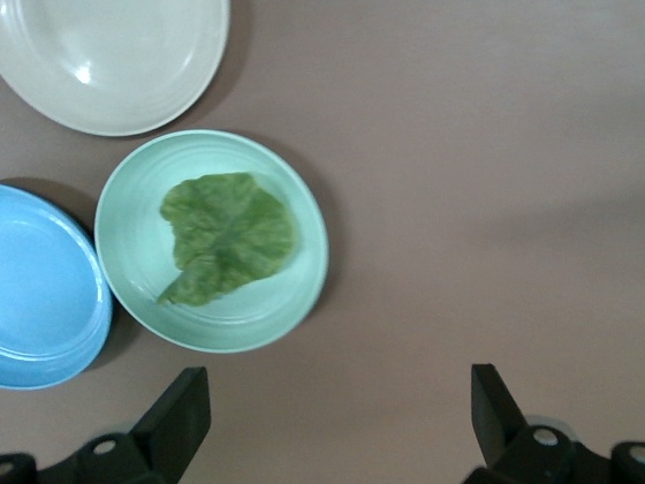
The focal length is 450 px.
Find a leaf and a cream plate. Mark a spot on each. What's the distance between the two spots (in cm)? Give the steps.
Leaf: pixel (234, 231), depth ≈ 38.0 cm
Cream plate: pixel (113, 17), depth ≈ 34.6 cm
Difference in the image plane ≈ 18.9 cm
Depth difference = 38.0 - 34.6 = 3.4 cm
Total distance = √(difference in the image plane² + depth difference²) = √(18.9² + 3.4²) = 19.2 cm
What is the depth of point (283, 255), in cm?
38.0
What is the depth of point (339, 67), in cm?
35.5
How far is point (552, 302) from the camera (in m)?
0.394
